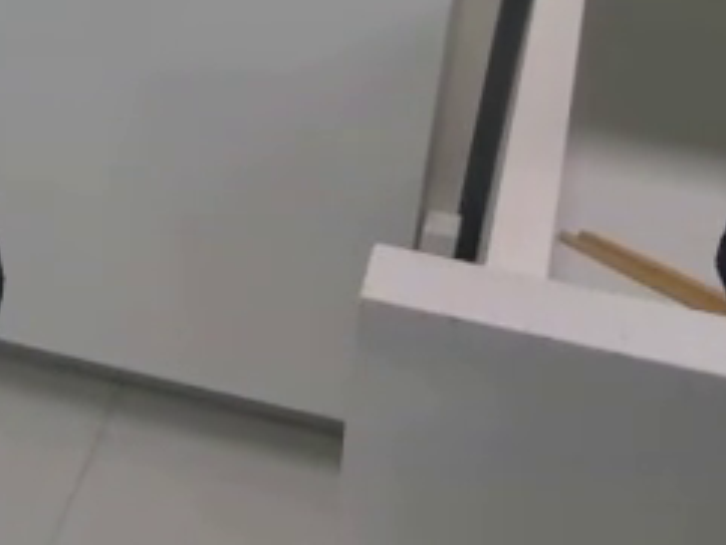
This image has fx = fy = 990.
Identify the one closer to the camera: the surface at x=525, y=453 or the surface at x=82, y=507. The surface at x=525, y=453 is in front.
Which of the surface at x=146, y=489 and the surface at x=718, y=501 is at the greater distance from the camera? The surface at x=146, y=489 is further.
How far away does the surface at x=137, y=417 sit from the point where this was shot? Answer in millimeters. Around 746 millimeters.
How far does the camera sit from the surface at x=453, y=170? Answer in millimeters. Looks like 466 millimeters.
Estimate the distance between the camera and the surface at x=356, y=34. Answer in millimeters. That's 401 millimeters.
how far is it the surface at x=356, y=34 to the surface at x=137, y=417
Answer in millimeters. About 440 millimeters.
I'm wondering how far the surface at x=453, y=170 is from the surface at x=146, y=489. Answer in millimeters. 382 millimeters
